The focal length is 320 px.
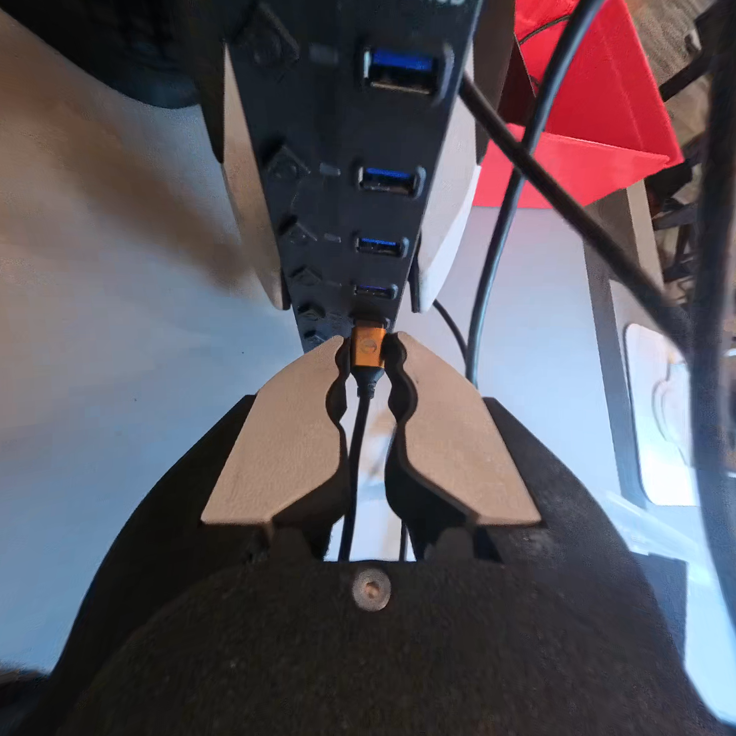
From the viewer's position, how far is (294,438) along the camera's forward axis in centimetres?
8.1

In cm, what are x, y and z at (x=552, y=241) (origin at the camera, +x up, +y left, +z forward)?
(15.5, -22.3, 38.3)

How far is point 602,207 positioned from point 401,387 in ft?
1.74

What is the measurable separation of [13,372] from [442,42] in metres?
0.22

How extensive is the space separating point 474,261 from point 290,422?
0.958 ft

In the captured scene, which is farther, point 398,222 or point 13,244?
point 13,244

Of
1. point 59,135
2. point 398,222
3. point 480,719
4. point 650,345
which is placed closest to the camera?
point 480,719

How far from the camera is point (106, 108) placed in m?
0.20

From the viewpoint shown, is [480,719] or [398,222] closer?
[480,719]

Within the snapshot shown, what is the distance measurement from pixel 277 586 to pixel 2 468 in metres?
0.19

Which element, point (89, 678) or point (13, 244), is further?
point (13, 244)

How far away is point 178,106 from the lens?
0.22 meters

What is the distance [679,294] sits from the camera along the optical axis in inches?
76.16

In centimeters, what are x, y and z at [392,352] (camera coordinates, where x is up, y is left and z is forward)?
(0.7, -1.0, 12.5)

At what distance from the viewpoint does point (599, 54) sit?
364 mm

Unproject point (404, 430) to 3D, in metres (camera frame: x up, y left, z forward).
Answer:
(-0.016, -0.010, 0.083)

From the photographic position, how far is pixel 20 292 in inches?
6.61

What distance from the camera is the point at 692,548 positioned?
223mm

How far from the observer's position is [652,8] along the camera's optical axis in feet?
9.92

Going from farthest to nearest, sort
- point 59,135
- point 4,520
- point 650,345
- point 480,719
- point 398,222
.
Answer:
point 650,345, point 59,135, point 4,520, point 398,222, point 480,719

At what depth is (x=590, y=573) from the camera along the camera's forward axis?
5.5 centimetres

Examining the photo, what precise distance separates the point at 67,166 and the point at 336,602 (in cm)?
26.4
